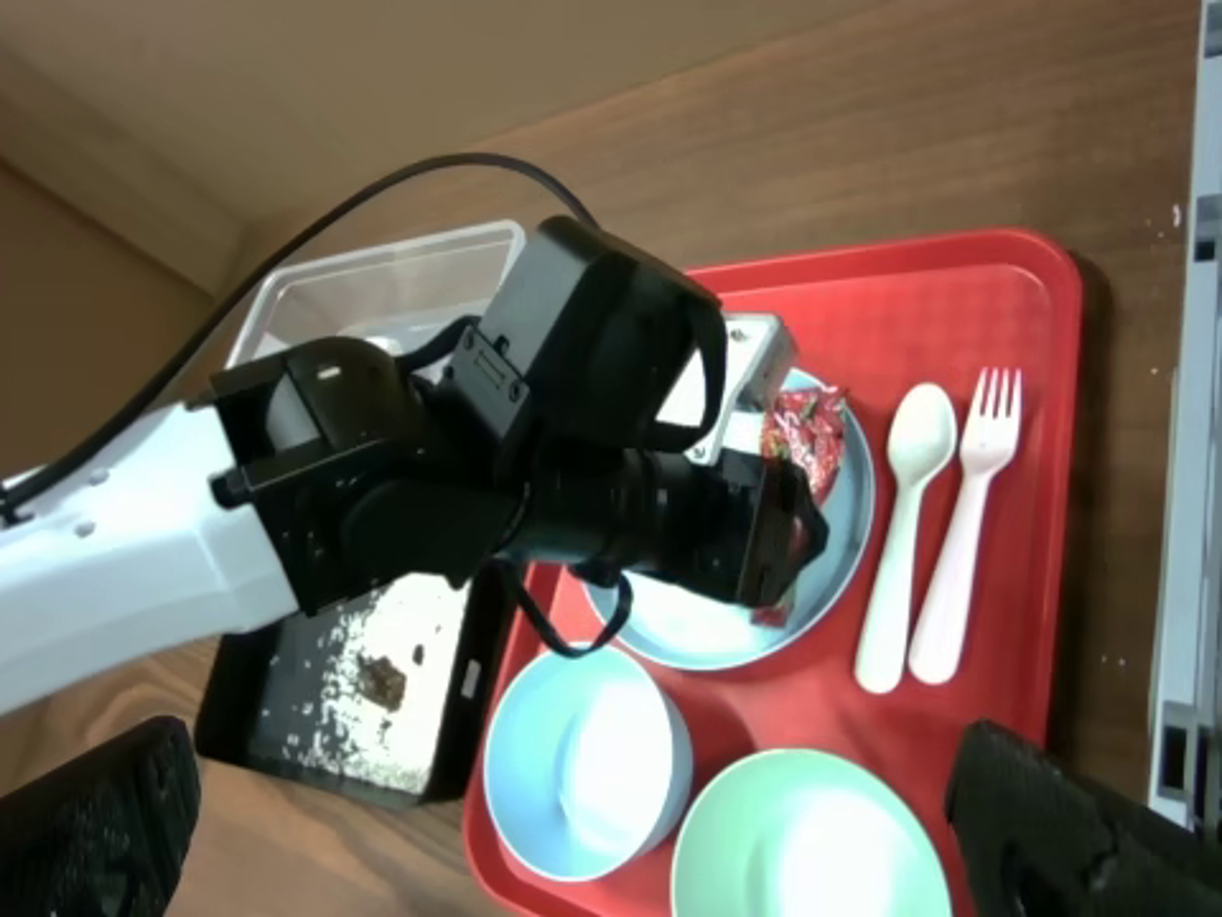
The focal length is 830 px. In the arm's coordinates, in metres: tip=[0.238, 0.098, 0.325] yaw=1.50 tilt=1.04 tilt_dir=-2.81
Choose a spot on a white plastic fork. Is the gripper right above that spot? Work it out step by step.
White plastic fork: pixel (996, 406)
Going straight down, the gripper lands at: (1016, 860)
Offset right in the image ≈ 0.037 m, after correcting for the viewing angle (in raw pixels, the point is left of the landing spot)
Offset up in the image ≈ 0.203 m
Image right, in the arm's axes = (cos(yaw), sin(yaw)) = (cos(1.50), sin(1.50)) = (0.071, 0.997)
Image up, in the arm's axes = (-sin(yaw), cos(yaw)) = (-0.997, 0.071)
Move = offset right · image right + offset up · image up = 0.037 · (0.071, 0.997) + 0.203 · (-0.997, 0.071) = (-0.200, 0.051) m
Target = tip + move = (0.238, 0.098) + (-0.200, 0.051) = (0.038, 0.149) m
Length of the move = √((-0.200)² + 0.051²) = 0.206 m
Lined up (within 0.02 m)? 0.206 ≥ 0.02, so no
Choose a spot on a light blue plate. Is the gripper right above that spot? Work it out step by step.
Light blue plate: pixel (691, 632)
Going straight down, the gripper lands at: (1016, 860)
Offset right in the image ≈ -0.142 m
Offset up in the image ≈ 0.117 m
Image right, in the arm's axes = (cos(yaw), sin(yaw)) = (cos(1.50), sin(1.50)) = (0.071, 0.997)
Image up, in the arm's axes = (-sin(yaw), cos(yaw)) = (-0.997, 0.071)
Move = offset right · image right + offset up · image up = -0.142 · (0.071, 0.997) + 0.117 · (-0.997, 0.071) = (-0.127, -0.133) m
Target = tip + move = (0.238, 0.098) + (-0.127, -0.133) = (0.111, -0.035) m
Length of the move = √((-0.127)² + (-0.133)²) = 0.184 m
Lined up (within 0.02 m)? 0.184 ≥ 0.02, so no
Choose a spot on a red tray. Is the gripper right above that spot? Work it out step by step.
Red tray: pixel (905, 314)
Going straight down, the gripper lands at: (1016, 860)
Offset right in the image ≈ 0.003 m
Offset up in the image ≈ 0.278 m
Image right, in the arm's axes = (cos(yaw), sin(yaw)) = (cos(1.50), sin(1.50)) = (0.071, 0.997)
Image up, in the arm's axes = (-sin(yaw), cos(yaw)) = (-0.997, 0.071)
Move = offset right · image right + offset up · image up = 0.003 · (0.071, 0.997) + 0.278 · (-0.997, 0.071) = (-0.277, 0.023) m
Target = tip + move = (0.238, 0.098) + (-0.277, 0.023) = (-0.039, 0.121) m
Length of the move = √((-0.277)² + 0.023²) = 0.278 m
Lined up (within 0.02 m)? 0.278 ≥ 0.02, so no
